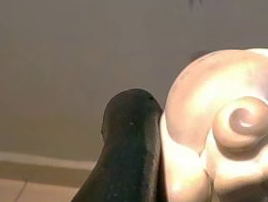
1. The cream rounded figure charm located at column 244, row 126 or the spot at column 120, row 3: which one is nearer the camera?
the cream rounded figure charm located at column 244, row 126
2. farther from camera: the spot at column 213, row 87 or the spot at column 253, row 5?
the spot at column 253, row 5
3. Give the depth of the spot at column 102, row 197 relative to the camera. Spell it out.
sixty-five millimetres
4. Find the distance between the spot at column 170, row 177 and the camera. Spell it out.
eighty millimetres
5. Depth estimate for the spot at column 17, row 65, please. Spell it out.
eight hundred thirteen millimetres
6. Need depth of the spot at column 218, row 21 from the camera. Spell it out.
five hundred sixty-one millimetres
